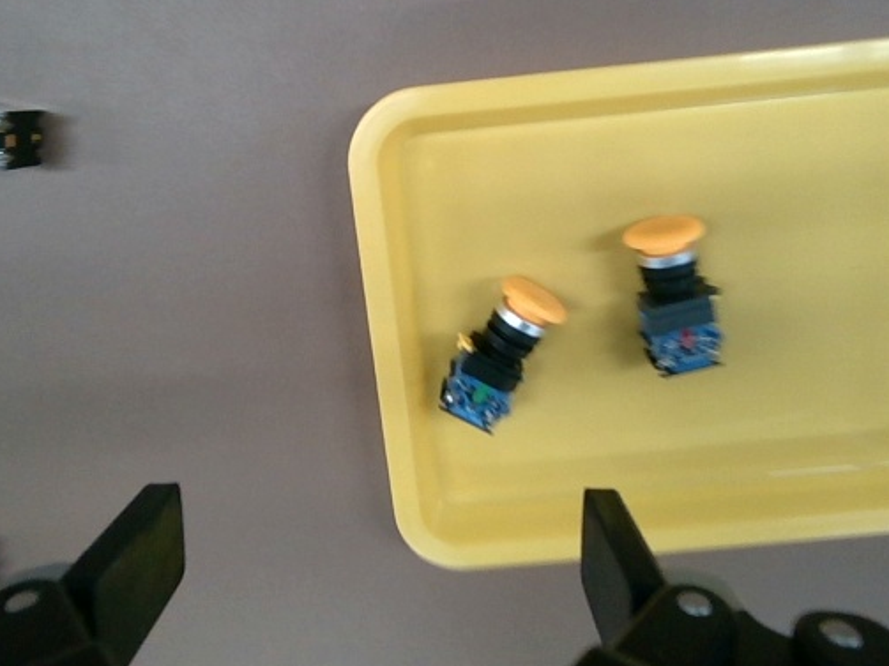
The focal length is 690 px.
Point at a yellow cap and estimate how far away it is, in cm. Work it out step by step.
Position in the image: (527, 299)
Edge pixels: (502, 286), (563, 321)
Size in the image = √((563 − 502)² + (321 − 286)²) = 70 px
Real size ≈ 3.7 cm
Distance from the camera = focal length × real size ÷ size in the image = 690 × 3.7 ÷ 70 = 36.5 cm
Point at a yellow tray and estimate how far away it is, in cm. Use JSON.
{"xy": [833, 165], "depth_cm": 35.7}
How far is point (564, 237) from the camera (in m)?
0.370
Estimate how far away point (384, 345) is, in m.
0.359
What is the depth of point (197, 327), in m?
0.384
